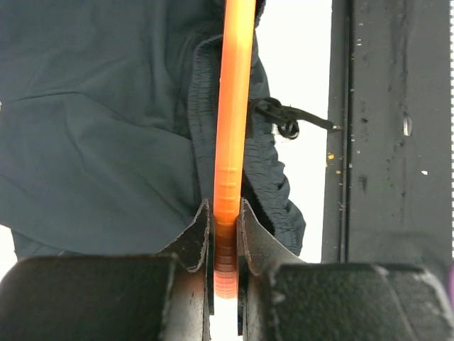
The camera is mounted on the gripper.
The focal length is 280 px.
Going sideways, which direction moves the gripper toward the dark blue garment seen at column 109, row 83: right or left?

left

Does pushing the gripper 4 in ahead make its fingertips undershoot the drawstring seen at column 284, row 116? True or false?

true

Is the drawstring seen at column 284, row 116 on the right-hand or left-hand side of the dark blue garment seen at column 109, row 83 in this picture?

right

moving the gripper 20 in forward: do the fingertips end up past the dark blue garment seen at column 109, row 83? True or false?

true

